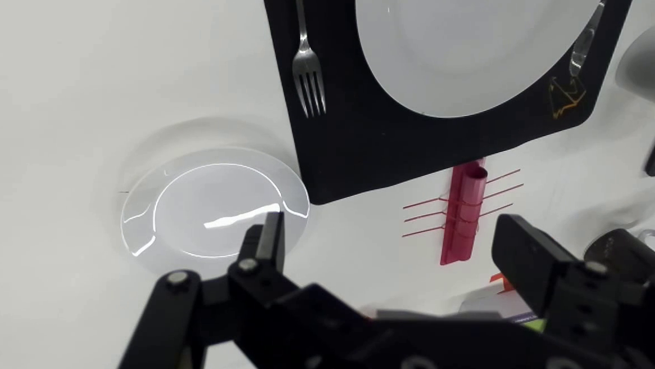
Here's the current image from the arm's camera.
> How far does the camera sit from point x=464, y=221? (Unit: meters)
0.511
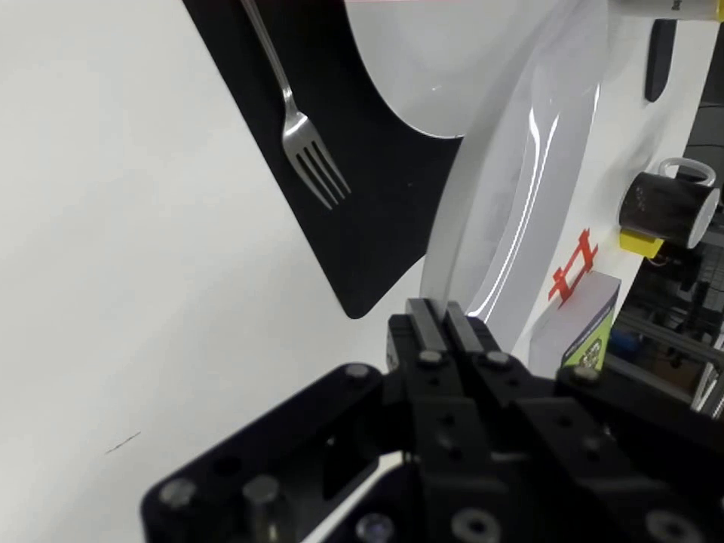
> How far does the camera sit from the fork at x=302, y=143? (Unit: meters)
0.296
